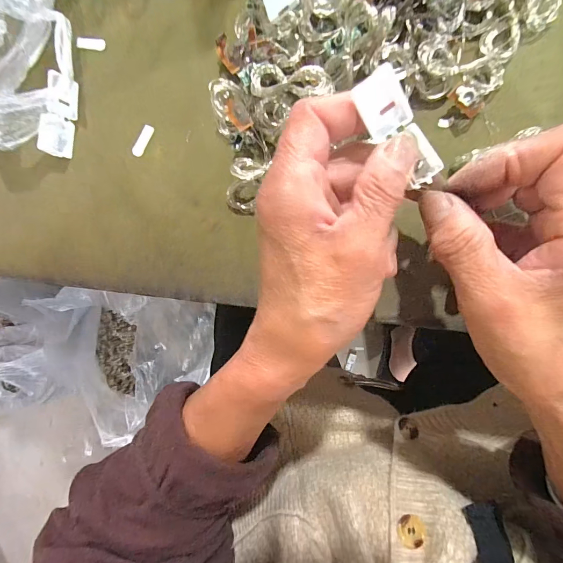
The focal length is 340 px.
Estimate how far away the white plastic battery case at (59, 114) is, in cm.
24.2
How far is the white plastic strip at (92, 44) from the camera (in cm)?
24.8
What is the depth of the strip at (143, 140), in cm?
23.9
